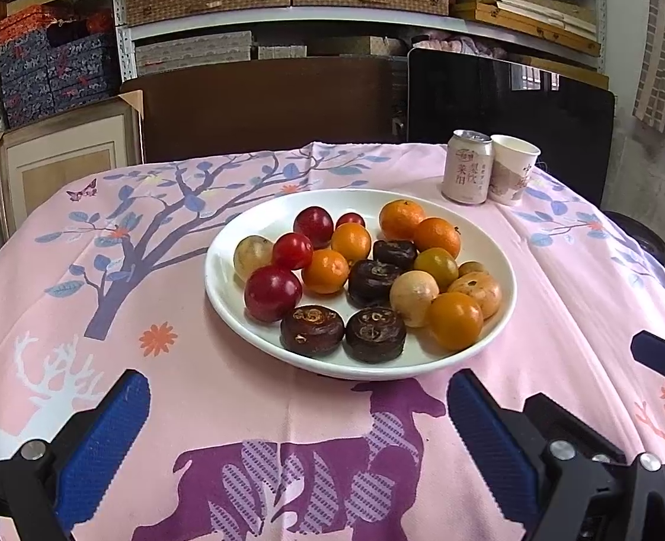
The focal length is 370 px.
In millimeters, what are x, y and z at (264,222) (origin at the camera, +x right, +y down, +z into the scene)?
(-67, -47, 355)

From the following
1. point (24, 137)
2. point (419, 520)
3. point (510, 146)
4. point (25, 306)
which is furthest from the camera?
point (24, 137)

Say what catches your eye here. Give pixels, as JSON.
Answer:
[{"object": "plate", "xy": [238, 299]}]

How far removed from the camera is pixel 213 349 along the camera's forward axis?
24.8 centimetres

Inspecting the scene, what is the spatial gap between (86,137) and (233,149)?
1.680 ft

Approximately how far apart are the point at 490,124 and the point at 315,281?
111.3cm

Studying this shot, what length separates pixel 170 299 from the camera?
0.953 ft

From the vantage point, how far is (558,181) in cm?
53.0

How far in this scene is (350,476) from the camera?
0.583ft

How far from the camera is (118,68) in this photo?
0.94 meters

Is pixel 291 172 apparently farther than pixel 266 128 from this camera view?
No

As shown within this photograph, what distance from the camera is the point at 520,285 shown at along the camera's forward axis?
1.051ft

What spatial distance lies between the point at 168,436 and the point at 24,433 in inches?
4.37

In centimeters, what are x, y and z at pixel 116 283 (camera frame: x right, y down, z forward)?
(-20.6, 1.2, 30.6)

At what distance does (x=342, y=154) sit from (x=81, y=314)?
46.4 centimetres

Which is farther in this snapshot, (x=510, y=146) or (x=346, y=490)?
(x=510, y=146)

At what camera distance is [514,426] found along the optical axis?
0.08 m

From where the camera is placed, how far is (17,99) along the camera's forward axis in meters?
0.90
